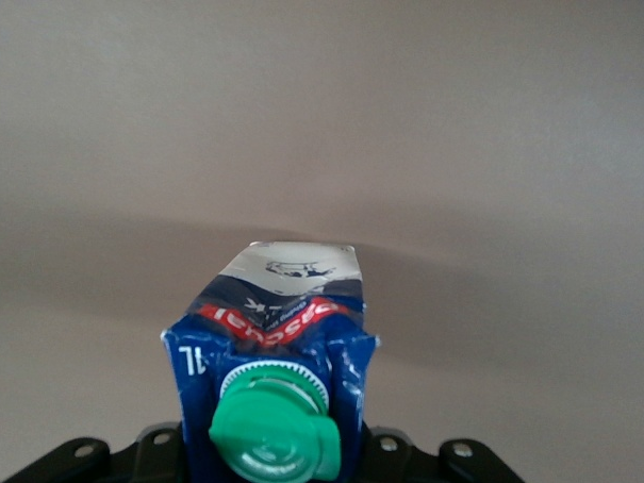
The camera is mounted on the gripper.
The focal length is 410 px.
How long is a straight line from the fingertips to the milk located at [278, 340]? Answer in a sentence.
Measured from the fingertips, the milk located at [278, 340] is 0.056 m away.

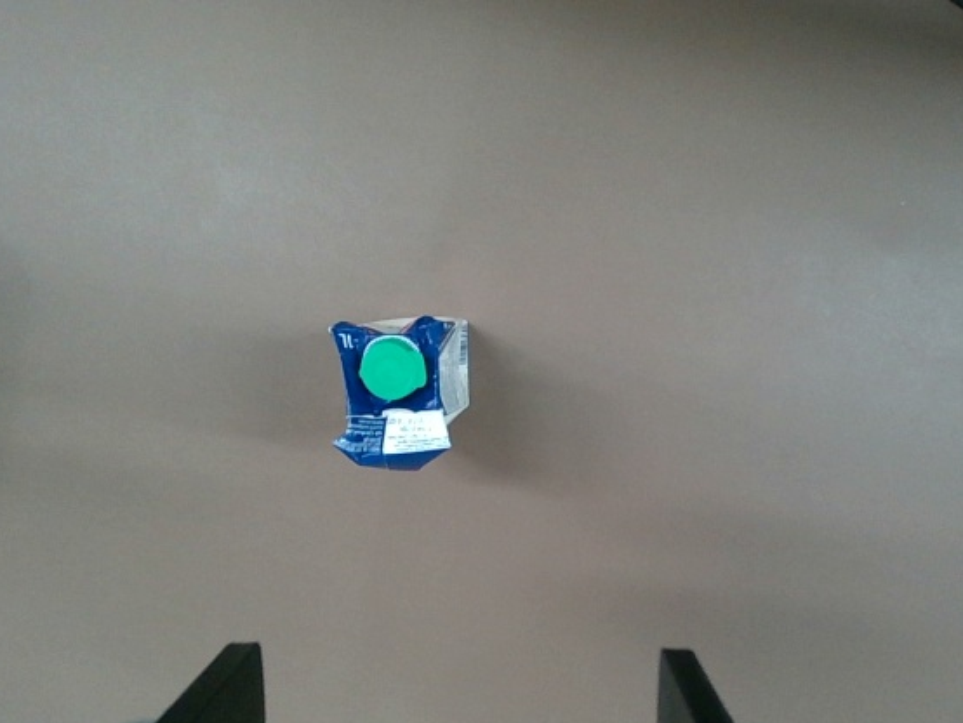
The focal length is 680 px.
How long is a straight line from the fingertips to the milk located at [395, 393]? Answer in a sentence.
Measured from the fingertips, the milk located at [395, 393] is 0.212 m away.

